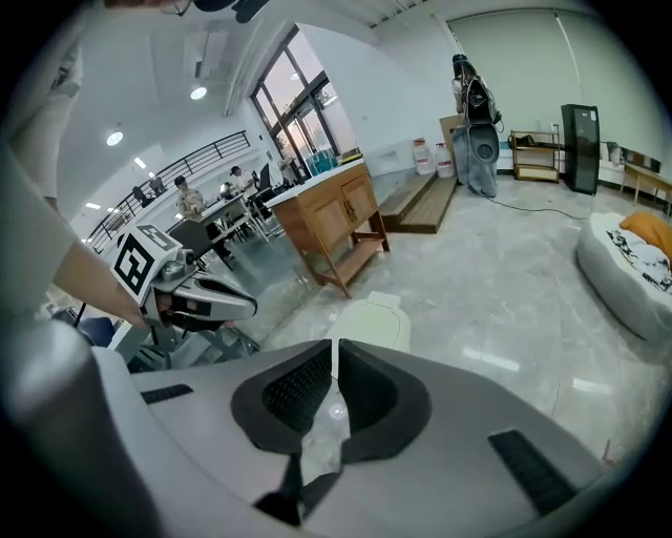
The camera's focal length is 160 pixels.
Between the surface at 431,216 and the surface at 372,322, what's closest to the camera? surface at 372,322
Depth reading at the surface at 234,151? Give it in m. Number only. 4.75
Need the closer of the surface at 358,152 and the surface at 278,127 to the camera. surface at 358,152
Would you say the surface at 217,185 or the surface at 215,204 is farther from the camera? surface at 217,185
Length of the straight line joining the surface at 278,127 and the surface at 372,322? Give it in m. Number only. 6.28
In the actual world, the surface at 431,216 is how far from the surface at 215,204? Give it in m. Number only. 2.46
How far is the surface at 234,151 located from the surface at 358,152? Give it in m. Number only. 5.09
